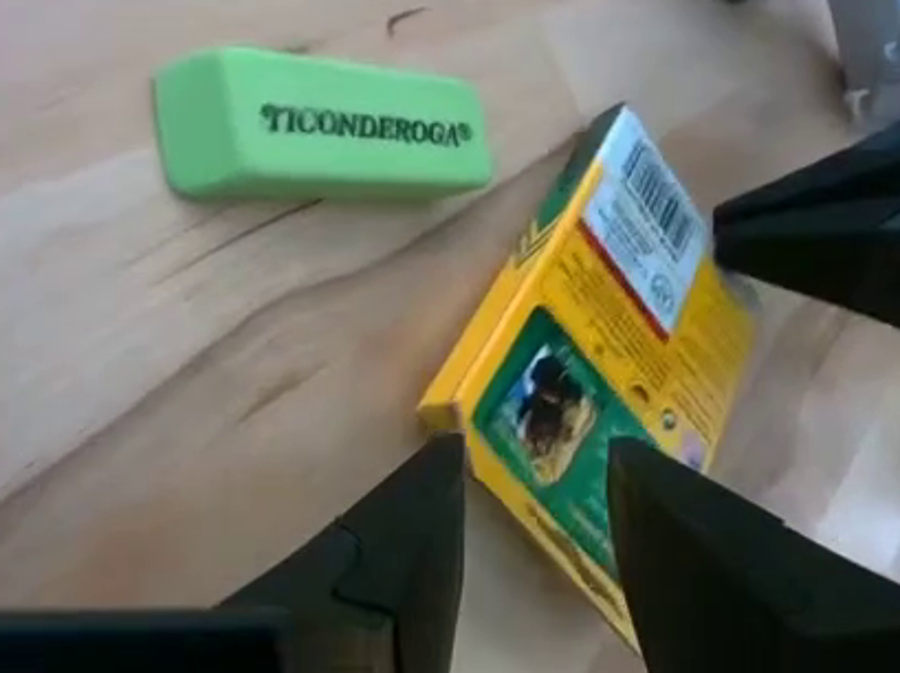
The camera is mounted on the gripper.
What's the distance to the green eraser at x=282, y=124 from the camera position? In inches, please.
Depth: 4.4 in.
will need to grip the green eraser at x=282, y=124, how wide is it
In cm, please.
Around 2.2 cm across.
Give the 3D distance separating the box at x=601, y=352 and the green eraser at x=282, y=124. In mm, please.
I get 79 mm.
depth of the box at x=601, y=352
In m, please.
0.152 m.
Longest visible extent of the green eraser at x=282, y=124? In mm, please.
I'd say 59 mm.
